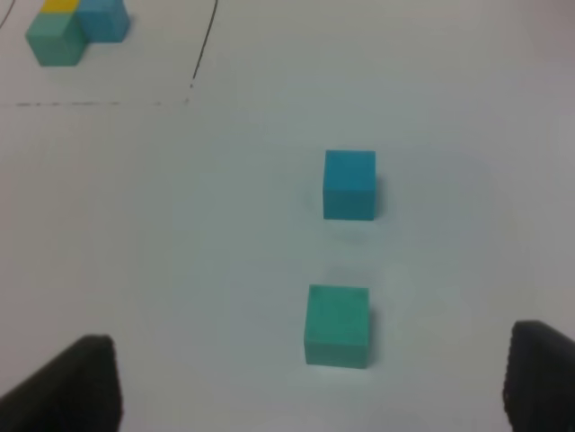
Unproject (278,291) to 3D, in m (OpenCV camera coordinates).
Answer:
(-0.005, 0.053, 0.402)

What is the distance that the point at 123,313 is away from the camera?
0.40 metres

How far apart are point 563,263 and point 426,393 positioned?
0.15 metres

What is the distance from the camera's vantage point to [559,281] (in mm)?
390

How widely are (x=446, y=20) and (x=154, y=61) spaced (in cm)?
31.8

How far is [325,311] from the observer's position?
0.35m

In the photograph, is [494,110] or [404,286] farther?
[494,110]

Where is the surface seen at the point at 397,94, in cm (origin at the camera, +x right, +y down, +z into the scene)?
(10.8, -12.0, 52.4)

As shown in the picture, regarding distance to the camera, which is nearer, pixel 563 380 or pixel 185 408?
pixel 563 380

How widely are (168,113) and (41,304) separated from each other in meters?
0.22

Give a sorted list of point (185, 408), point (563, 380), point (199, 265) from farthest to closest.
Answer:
point (199, 265)
point (185, 408)
point (563, 380)

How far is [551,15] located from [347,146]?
0.946 ft

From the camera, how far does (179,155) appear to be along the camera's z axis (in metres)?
0.50

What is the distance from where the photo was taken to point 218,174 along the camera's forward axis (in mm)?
479

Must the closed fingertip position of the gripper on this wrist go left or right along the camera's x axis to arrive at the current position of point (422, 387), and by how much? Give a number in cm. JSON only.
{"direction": "right", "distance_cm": 8.4}

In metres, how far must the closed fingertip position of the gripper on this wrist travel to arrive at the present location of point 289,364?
0.26

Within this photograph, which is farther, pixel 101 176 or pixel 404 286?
pixel 101 176

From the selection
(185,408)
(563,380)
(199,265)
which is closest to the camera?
(563,380)

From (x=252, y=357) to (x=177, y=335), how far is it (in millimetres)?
57

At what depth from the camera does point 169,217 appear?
453mm

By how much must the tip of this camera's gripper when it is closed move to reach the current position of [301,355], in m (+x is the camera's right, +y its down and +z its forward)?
(0.006, 0.062, 0.251)

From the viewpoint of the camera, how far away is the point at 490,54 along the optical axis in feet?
1.80

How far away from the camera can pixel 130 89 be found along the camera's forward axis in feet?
1.84

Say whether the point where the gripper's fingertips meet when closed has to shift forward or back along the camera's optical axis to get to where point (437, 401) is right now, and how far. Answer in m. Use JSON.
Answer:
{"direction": "forward", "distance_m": 0.225}

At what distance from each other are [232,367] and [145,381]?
5.9 centimetres

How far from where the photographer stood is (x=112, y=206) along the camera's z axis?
1.526ft

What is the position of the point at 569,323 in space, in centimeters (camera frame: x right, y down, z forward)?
(19.2, 7.0, 37.0)
